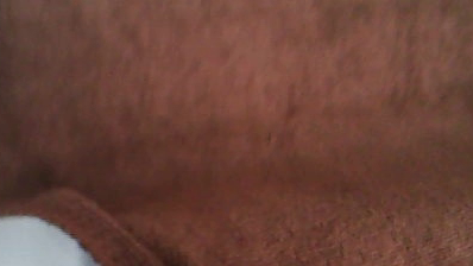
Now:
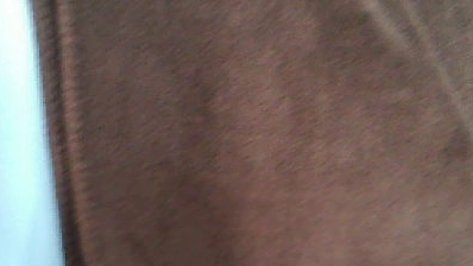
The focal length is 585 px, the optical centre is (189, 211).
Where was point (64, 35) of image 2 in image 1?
out of view
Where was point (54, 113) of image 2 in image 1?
out of view
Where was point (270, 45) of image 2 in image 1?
out of view
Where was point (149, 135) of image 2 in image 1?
out of view
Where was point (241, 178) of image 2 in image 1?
out of view
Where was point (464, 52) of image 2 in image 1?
out of view
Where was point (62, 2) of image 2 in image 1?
out of view
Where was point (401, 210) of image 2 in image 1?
out of view
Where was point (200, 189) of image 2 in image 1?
out of view
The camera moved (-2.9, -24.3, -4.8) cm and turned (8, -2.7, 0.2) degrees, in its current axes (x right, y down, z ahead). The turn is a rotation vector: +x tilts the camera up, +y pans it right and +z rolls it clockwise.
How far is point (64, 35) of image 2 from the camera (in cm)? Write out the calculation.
Same point in image 1: out of view, so can't triangulate
Estimated depth ≈ 17.6 cm
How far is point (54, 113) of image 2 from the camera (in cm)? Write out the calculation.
Same point in image 1: out of view, so can't triangulate
Estimated depth ≈ 17.4 cm
